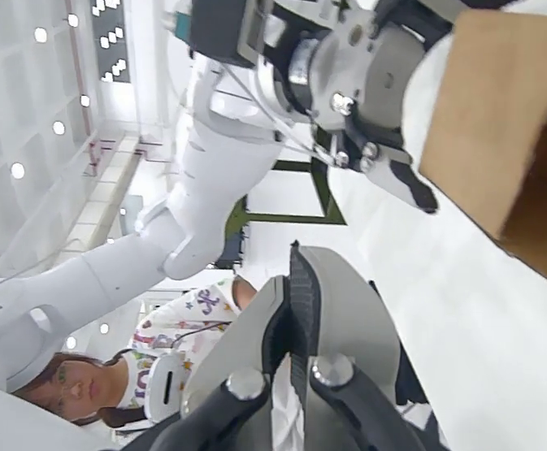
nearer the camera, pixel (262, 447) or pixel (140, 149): pixel (262, 447)
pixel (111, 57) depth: 6264 mm
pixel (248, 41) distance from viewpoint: 205 mm
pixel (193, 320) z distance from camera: 984 mm
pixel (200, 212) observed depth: 508 mm
